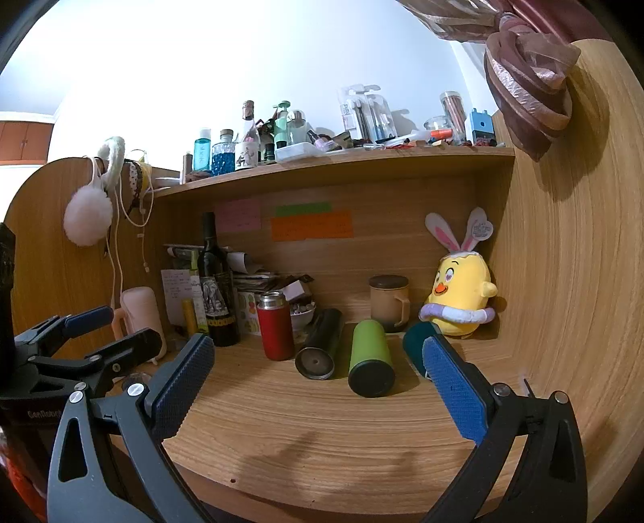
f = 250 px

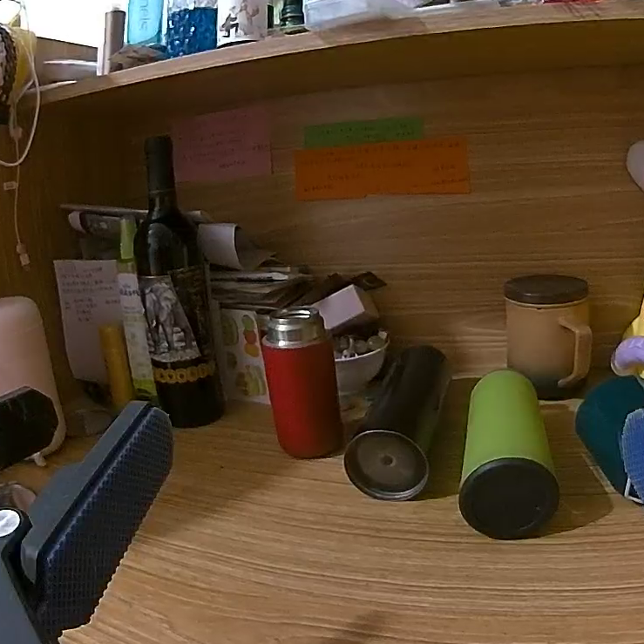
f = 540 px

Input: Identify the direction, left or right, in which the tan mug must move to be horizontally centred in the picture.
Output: left
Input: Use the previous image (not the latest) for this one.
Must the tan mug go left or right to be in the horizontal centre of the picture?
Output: right
